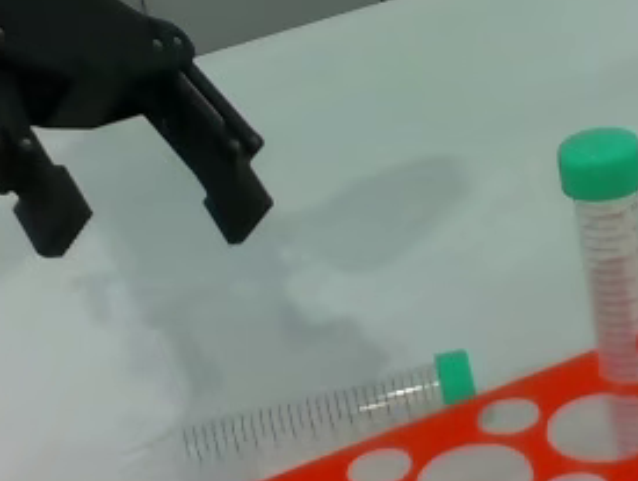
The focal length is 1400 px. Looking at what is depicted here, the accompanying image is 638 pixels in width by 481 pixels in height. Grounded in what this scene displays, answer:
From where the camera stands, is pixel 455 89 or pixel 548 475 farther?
pixel 455 89

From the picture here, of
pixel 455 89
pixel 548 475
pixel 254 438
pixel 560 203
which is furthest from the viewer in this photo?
pixel 455 89

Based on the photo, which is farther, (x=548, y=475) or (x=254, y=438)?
(x=254, y=438)

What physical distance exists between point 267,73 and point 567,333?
0.322m

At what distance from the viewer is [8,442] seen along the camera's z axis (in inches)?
20.00

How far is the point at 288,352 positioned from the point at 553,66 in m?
0.258

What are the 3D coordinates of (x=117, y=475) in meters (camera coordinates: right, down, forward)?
(-0.067, 0.078, 0.479)

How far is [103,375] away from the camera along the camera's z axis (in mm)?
534

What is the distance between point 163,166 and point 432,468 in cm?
32.5

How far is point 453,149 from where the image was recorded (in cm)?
64.5

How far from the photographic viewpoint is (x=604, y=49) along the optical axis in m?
0.715

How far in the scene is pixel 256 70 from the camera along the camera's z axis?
779 millimetres

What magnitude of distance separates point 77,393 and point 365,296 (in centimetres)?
11.3

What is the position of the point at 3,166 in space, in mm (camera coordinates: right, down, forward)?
(-93, -22, 422)

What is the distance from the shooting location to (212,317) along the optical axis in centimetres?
55.7

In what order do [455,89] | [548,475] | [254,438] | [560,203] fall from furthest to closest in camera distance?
[455,89] → [560,203] → [254,438] → [548,475]

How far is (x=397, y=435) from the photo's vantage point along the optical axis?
1.221 ft

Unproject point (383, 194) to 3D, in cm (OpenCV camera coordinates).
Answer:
(2.9, -2.0, 62.0)

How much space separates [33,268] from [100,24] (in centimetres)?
18.8

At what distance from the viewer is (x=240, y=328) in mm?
544

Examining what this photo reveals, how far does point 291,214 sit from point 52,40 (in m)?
0.195

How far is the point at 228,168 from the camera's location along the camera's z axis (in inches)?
18.31

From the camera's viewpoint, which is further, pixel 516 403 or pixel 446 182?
pixel 446 182
